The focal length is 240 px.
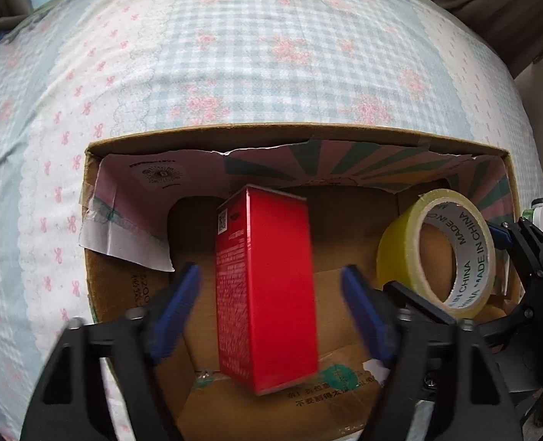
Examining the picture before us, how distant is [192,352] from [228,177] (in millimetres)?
147

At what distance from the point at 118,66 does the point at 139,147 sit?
0.194 metres

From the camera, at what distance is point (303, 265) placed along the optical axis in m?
0.126

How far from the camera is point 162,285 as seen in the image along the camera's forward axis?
5.82 inches

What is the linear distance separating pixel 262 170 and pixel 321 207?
7.8 centimetres

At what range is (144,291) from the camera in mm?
122

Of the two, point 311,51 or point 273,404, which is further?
point 311,51

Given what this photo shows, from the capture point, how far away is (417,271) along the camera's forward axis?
11.4 centimetres

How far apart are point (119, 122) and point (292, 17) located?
0.235m

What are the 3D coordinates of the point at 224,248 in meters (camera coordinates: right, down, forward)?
(-0.029, 0.017, 0.144)

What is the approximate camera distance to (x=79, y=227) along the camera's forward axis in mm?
162

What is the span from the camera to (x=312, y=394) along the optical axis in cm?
12.7

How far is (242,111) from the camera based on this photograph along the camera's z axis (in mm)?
191

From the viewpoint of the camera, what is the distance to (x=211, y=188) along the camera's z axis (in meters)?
0.150

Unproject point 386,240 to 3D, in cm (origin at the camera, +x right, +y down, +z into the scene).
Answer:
(7.7, 1.5, 14.6)

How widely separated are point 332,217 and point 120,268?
0.527ft

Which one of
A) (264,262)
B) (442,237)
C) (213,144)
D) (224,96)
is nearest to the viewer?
(213,144)

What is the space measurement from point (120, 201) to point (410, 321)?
138 millimetres

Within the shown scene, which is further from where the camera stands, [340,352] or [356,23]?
[356,23]

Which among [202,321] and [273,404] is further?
[202,321]

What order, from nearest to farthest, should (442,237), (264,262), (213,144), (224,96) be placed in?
1. (213,144)
2. (264,262)
3. (224,96)
4. (442,237)

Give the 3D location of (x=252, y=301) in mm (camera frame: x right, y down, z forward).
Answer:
(-9, 41, 113)

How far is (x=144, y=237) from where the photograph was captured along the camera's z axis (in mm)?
125
